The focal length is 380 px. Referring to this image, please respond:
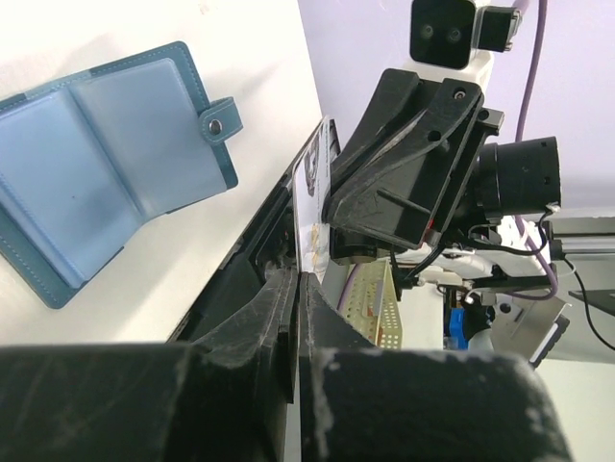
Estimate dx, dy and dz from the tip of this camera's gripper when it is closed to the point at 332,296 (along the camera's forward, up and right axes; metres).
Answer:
(0.547, -0.099, 0.044)

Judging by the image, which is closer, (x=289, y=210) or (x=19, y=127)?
(x=19, y=127)

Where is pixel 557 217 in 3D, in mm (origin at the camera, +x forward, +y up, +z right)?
(774, 37, 512)

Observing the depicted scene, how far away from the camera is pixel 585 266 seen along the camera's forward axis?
0.718 metres

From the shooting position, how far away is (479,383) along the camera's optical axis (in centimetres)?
3.1

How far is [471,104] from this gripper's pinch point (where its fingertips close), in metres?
0.143

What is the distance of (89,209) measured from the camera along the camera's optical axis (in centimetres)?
22.4

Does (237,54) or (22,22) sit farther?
(237,54)

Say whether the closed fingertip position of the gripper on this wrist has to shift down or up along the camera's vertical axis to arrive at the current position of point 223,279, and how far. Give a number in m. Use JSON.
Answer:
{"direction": "down", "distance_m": 0.028}

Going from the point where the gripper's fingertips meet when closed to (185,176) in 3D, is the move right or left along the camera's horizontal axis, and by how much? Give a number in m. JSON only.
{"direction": "left", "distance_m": 0.081}

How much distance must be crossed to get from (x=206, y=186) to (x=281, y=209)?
22.4 cm

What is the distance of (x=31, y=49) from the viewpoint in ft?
0.662

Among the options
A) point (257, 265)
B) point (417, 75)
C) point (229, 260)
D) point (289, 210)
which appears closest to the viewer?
point (417, 75)

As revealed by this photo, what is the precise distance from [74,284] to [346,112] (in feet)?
1.967

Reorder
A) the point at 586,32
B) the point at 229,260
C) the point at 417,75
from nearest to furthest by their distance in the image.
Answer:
1. the point at 417,75
2. the point at 229,260
3. the point at 586,32

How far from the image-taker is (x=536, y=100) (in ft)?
2.069

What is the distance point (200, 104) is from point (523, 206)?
0.244 m

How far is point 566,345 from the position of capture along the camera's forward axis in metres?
2.551

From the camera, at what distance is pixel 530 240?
1.488 feet

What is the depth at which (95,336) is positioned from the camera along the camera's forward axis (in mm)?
234

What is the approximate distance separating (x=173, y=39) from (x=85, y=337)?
0.783 feet

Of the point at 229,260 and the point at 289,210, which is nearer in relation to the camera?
the point at 229,260

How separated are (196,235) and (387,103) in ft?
0.648

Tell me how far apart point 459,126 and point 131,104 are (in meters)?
0.198

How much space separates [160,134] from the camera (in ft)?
0.781

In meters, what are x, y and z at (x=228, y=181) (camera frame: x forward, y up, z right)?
(0.263, 0.037, -0.058)

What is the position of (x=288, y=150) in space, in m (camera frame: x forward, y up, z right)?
(0.528, 0.118, -0.032)
